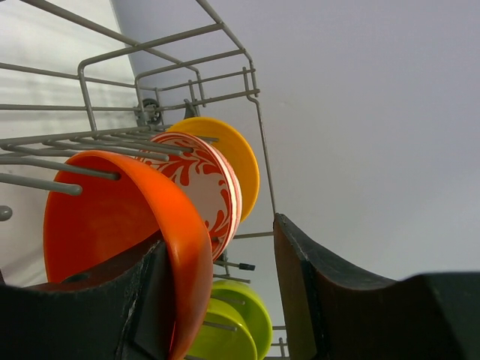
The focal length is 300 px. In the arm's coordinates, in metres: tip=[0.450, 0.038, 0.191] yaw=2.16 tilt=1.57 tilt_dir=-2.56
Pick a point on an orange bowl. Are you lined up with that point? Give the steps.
Orange bowl: at (91, 226)
Going straight down, the gripper lands at: (72, 250)
Error right in the picture: about -0.001 m
Error up in the picture: about 0.014 m
Picture right, in the arm's axes = (cos(yaw), sin(yaw)) = (cos(2.16), sin(2.16)) = (-0.556, 0.831)
Picture up, in the arm's axes = (-sin(yaw), cos(yaw)) = (-0.831, -0.556)
Move = error right * picture right + error up * picture up = -0.001 * (-0.556, 0.831) + 0.014 * (-0.831, -0.556) = (-0.011, -0.009) m
Goal = tip + move = (0.450, 0.038) + (-0.011, -0.009) = (0.439, 0.029) m
Distance to move = sqrt((-0.011)^2 + (-0.009)^2) = 0.014 m
Lined up (within 0.02 m)? 0.014 < 0.02, so yes
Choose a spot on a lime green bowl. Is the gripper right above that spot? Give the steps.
Lime green bowl: at (253, 313)
Going straight down, the gripper lands at: (72, 250)
Error right in the picture: about 0.218 m
Error up in the picture: about 0.018 m (measured parallel to the ground, though from here the point appears below the landing spot)
Picture right, in the arm's axes = (cos(yaw), sin(yaw)) = (cos(2.16), sin(2.16)) = (-0.556, 0.831)
Picture up, in the arm's axes = (-sin(yaw), cos(yaw)) = (-0.831, -0.556)
Move = error right * picture right + error up * picture up = 0.218 * (-0.556, 0.831) + 0.018 * (-0.831, -0.556) = (-0.136, 0.171) m
Goal = tip + move = (0.450, 0.038) + (-0.136, 0.171) = (0.314, 0.209) m
Distance to move = sqrt((-0.136)^2 + 0.171^2) = 0.218 m
Lined up (within 0.02 m)? 0.218 >= 0.02, so no
